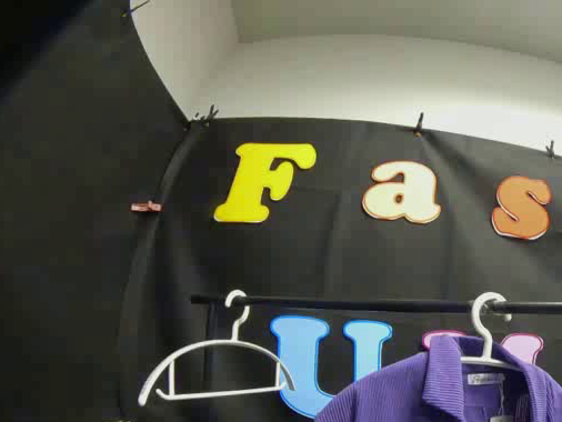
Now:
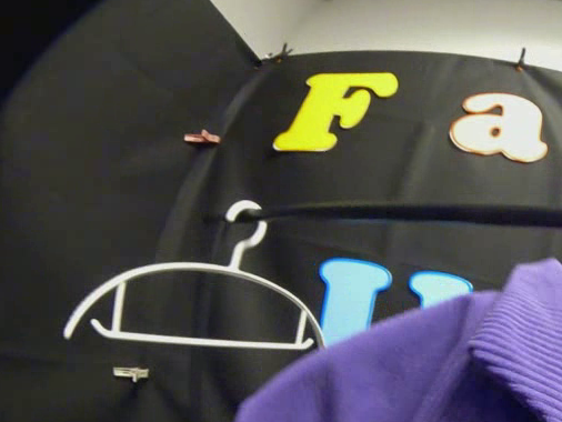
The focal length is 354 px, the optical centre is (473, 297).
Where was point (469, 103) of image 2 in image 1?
[376, 173]
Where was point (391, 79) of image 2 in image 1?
[310, 150]
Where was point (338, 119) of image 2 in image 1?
[267, 191]
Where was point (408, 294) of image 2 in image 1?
[343, 339]
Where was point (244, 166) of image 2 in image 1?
[189, 234]
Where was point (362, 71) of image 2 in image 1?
[284, 142]
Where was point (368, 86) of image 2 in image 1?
[290, 157]
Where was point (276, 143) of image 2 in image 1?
[216, 215]
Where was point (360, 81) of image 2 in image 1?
[283, 152]
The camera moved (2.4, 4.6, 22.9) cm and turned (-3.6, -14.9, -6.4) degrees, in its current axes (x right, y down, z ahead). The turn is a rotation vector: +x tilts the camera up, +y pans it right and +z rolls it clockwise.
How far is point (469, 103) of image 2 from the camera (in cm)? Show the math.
In image 1: (376, 173)
Lens distortion: too large to triangulate
Estimated depth ≈ 78.3 cm
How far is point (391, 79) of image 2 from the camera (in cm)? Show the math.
In image 1: (310, 150)
Lens distortion: too large to triangulate
Estimated depth ≈ 78.8 cm
